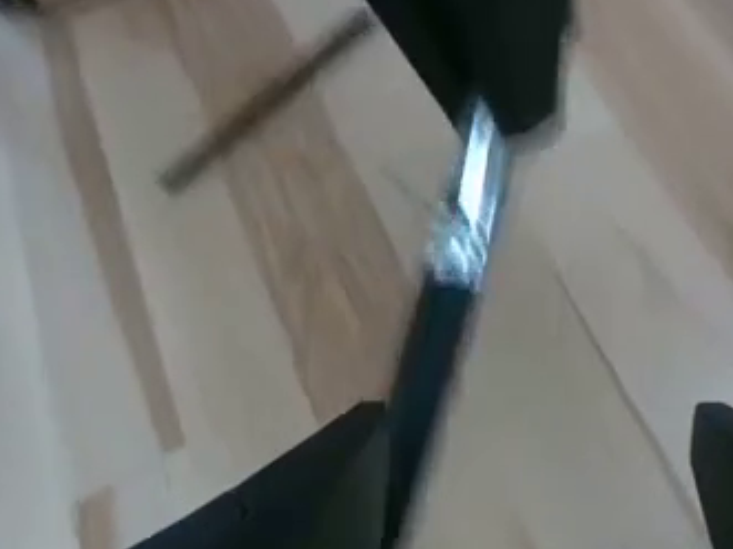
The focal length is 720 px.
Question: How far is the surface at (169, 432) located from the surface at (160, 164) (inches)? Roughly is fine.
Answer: Around 4 in.

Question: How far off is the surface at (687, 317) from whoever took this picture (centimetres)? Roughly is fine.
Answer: Around 20 cm.

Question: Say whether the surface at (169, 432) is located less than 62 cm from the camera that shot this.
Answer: Yes.

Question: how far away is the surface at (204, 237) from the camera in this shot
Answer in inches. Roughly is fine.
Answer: Around 11 in.

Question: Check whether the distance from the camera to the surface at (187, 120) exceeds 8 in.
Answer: Yes.

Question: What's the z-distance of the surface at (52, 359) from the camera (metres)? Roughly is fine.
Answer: Around 0.28 m.

